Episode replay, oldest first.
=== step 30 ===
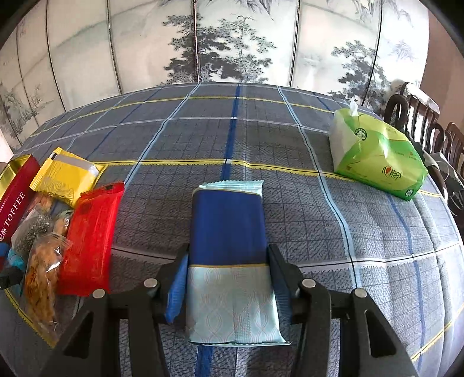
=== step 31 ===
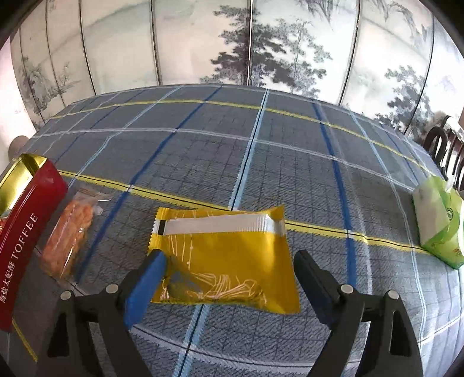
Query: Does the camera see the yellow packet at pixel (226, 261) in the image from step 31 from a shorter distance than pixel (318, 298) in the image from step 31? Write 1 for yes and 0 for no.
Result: 0
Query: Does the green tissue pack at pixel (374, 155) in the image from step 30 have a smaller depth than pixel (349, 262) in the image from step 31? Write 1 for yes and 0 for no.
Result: 0
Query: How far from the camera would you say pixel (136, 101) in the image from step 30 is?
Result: ~360mm
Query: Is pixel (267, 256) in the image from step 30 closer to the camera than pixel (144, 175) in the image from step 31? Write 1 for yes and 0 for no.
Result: 1
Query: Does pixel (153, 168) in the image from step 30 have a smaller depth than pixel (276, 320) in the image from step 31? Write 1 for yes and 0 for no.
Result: 0
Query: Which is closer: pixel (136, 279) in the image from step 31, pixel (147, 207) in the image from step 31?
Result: pixel (136, 279) in the image from step 31
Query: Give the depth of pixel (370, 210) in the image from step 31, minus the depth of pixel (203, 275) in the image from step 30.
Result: 53mm
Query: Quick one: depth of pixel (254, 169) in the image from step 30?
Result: ~183mm
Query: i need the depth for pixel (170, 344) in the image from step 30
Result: ~75mm
